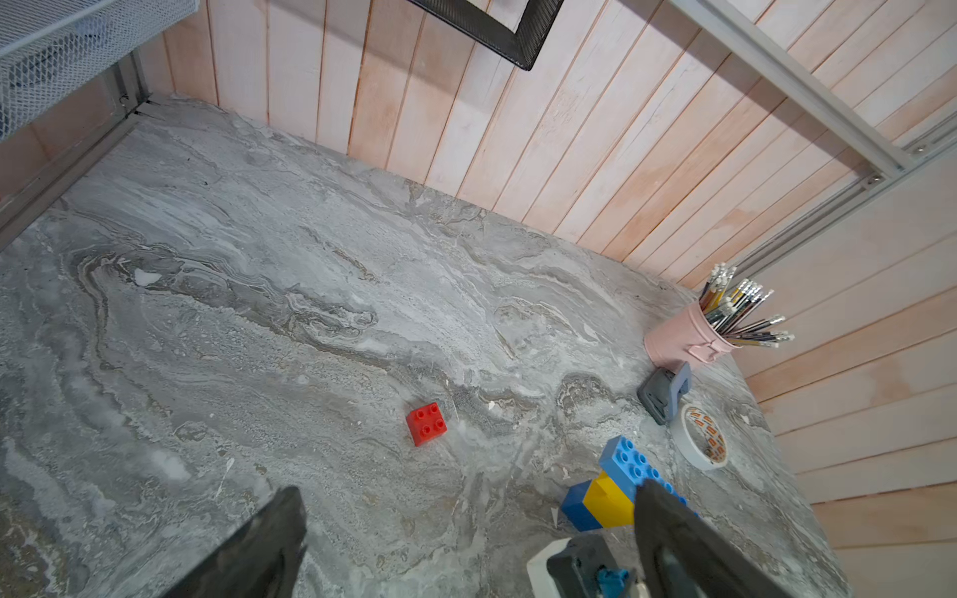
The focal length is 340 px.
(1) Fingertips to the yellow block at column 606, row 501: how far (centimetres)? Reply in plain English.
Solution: The distance separating the yellow block at column 606, row 501 from the fingertips is 29.6 centimeters.
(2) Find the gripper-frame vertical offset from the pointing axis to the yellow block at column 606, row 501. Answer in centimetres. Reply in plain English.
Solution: For the arm to point straight at the yellow block at column 606, row 501, its up/down shift in the tool frame is 21.8 centimeters down.
